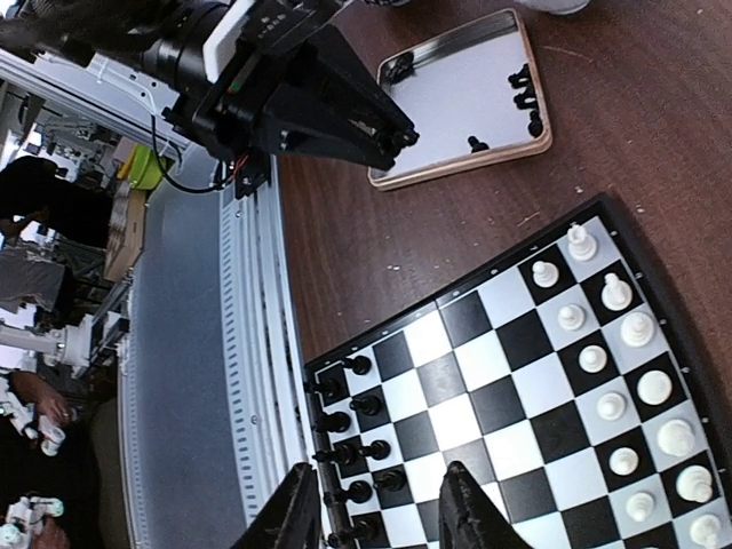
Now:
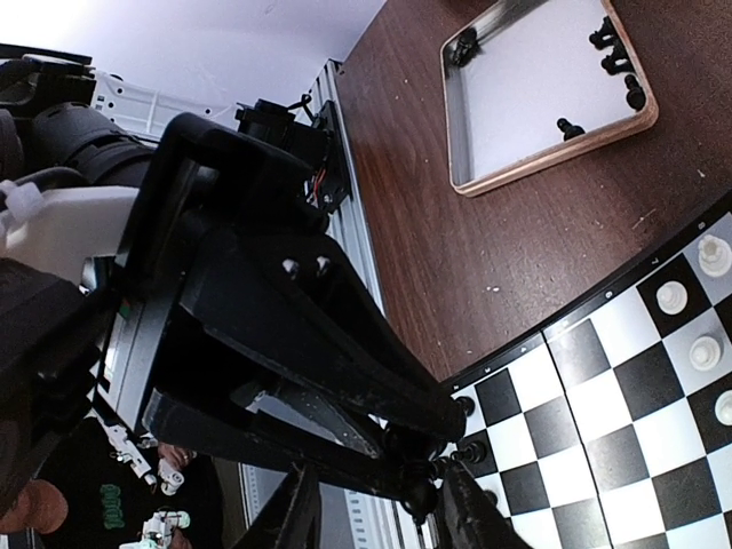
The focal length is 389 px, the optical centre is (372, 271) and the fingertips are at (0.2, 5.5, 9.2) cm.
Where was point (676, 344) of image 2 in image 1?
[548, 311]
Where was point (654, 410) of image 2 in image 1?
[529, 362]
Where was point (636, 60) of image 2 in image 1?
[542, 100]
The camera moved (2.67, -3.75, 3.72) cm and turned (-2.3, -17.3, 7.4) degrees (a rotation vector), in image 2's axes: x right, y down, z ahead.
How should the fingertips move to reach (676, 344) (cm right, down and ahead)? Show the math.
Match in image 1: (548, 311)
Lens distortion: too large to triangulate
Estimated depth ≈ 14.6 cm
Right of the camera ≈ 14.8 cm
Down from the camera ≈ 3.5 cm
From the fingertips = (right, down, depth) − fingertips = (14.8, 3.5, 14.6) − (0.2, 5.5, 9.2) = (14.6, -2.0, 5.4) cm
Would closing now pinch that exact spot? no
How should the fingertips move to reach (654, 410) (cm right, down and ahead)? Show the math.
Match in image 1: (529, 362)
Lens distortion: too large to triangulate
Estimated depth ≈ 14.8 cm
Right of the camera ≈ 13.9 cm
Down from the camera ≈ 6.8 cm
From the fingertips = (right, down, depth) − fingertips = (13.9, 6.8, 14.8) − (0.2, 5.5, 9.2) = (13.7, 1.3, 5.6) cm
Would closing now pinch that exact spot? no
